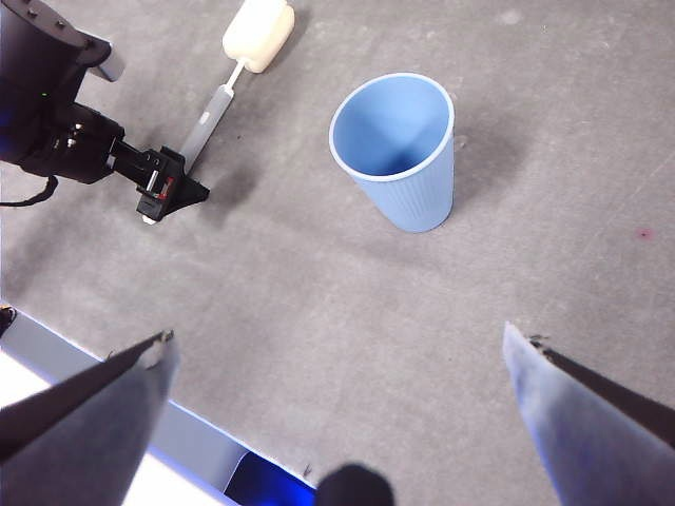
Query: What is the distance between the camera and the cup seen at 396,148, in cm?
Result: 36.9cm
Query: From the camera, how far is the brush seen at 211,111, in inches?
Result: 19.8in
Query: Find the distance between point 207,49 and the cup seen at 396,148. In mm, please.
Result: 319mm
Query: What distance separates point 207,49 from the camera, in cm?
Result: 56.0cm
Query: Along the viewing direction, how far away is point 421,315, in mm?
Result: 362mm
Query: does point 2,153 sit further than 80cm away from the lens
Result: Nope
